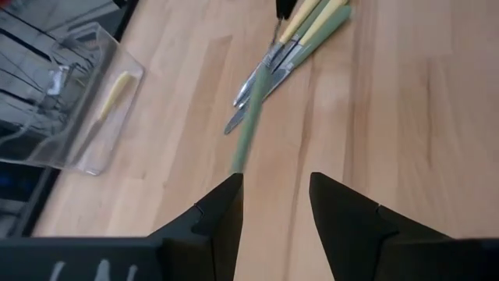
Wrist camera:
To get closer to the green-handled knife at pixel column 335, row 15, which way should the gripper slide sideways in the camera's view, right or left? Format: JSON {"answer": "right"}
To push the green-handled knife at pixel column 335, row 15 aside, should the gripper travel along the right or left part of the frame? Format: JSON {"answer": "right"}
